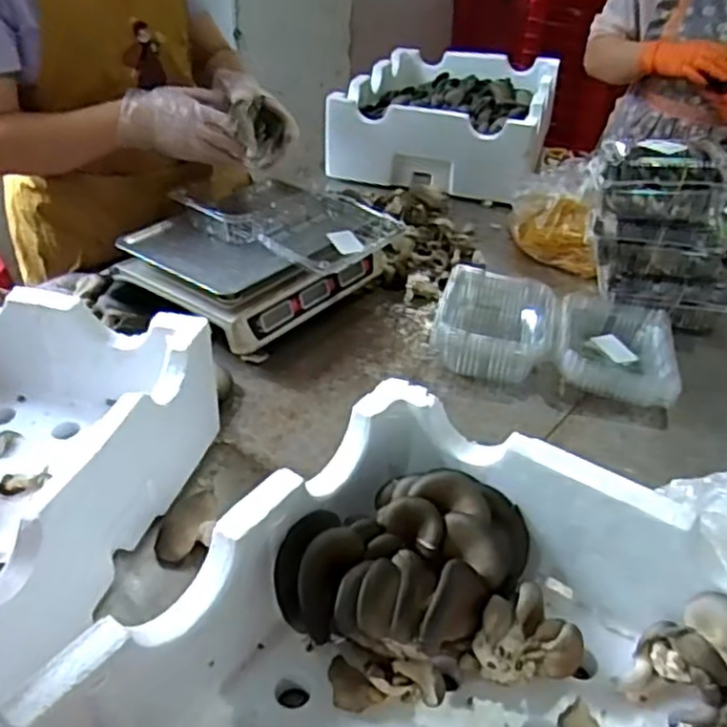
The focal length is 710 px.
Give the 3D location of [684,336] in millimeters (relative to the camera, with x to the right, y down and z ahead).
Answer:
(511, -43, 1130)

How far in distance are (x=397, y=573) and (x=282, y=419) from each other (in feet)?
1.28

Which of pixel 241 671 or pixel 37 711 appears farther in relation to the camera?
pixel 241 671

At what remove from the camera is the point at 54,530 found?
56.0 centimetres

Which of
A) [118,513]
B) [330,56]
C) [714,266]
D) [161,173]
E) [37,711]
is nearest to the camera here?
[37,711]

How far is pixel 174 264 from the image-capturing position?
3.471 feet

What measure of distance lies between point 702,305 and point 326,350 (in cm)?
59.0

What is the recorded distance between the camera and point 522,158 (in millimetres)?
1462

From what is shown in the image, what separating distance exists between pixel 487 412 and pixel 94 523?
0.51 m

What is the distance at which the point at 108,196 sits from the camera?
1189mm

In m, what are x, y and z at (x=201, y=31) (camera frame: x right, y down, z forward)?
(-0.295, -0.606, 1.296)

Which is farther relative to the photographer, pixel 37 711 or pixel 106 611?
pixel 106 611

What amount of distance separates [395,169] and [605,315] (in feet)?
2.16

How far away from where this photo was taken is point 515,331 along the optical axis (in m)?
1.06

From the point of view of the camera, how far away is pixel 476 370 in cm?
98.4

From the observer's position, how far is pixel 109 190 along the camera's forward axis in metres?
1.19

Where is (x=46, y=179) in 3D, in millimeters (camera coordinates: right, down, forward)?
(-514, -297, 1150)

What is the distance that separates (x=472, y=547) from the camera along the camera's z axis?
1.978ft

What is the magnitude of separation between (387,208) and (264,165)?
1.187ft

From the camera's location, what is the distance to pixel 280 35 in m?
2.31

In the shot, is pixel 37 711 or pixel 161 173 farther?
pixel 161 173

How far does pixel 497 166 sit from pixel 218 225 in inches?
26.55

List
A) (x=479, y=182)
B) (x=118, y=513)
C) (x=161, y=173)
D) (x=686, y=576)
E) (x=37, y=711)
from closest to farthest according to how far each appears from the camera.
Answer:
(x=37, y=711) < (x=686, y=576) < (x=118, y=513) < (x=161, y=173) < (x=479, y=182)
